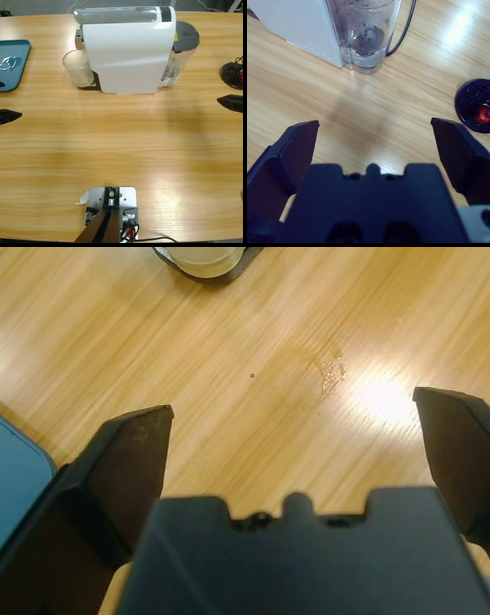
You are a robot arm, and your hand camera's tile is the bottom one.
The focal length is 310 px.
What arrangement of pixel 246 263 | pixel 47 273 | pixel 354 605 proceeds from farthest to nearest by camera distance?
pixel 47 273, pixel 246 263, pixel 354 605

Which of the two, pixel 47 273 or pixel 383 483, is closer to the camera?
pixel 383 483

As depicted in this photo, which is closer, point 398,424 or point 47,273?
point 398,424

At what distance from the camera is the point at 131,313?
0.30m

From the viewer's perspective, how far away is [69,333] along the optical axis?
30.2 cm

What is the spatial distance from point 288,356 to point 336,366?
0.04 metres

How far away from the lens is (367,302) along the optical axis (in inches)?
11.10

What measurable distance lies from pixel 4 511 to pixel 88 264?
0.744 feet

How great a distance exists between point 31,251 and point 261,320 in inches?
8.75

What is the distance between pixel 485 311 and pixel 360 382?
143 millimetres

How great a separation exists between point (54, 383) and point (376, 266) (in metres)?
0.31

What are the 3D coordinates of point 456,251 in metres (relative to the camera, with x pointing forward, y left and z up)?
(0.279, -0.205, 0.175)

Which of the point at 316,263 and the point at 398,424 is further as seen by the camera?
the point at 316,263

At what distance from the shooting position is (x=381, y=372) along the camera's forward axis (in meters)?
0.27

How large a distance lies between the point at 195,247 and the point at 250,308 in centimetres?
7.4

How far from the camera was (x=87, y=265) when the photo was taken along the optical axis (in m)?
0.31

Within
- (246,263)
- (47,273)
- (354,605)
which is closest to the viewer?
(354,605)

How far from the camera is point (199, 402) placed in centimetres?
28.6

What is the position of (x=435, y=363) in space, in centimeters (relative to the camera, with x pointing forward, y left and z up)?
(27.0, -17.6, 6.3)

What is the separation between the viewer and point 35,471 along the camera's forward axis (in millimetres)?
288

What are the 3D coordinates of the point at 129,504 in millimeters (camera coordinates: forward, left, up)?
(94, 32, -21)

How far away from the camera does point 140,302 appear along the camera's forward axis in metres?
0.30

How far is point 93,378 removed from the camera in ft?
0.97
